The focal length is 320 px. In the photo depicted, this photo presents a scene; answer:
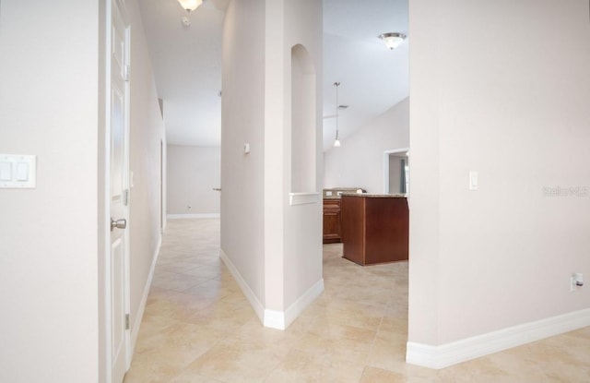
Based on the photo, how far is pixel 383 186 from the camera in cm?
879

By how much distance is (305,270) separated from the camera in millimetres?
2828

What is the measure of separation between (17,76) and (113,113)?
0.41 metres

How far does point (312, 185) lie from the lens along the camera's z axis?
120 inches

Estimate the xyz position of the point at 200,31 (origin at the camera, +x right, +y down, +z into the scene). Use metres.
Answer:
(-1.28, -2.16, 4.39)

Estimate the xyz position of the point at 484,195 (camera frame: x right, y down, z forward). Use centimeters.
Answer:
(118, 2, 202)

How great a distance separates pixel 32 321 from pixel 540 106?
2.97 m

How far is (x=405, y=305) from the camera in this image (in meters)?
2.92

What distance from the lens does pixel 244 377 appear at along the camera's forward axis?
175 cm

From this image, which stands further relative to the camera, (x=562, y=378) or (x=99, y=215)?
(x=562, y=378)

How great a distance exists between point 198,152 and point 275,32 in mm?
9433

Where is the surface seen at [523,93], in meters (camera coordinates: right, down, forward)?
(1.50, -0.64, 2.13)

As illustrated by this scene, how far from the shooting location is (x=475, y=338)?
1982mm

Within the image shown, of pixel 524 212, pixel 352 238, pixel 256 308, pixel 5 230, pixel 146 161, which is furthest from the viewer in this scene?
pixel 352 238

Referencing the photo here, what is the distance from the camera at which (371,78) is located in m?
6.80

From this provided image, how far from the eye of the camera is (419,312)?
192 centimetres

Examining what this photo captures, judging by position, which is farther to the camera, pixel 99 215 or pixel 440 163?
pixel 440 163

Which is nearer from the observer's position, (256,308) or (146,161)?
(256,308)

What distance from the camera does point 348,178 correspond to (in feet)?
33.8

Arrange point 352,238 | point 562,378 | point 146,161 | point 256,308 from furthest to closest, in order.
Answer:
point 352,238, point 146,161, point 256,308, point 562,378

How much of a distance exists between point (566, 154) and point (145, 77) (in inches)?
137

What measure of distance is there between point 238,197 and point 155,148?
1.94m

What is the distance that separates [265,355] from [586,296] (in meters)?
2.43
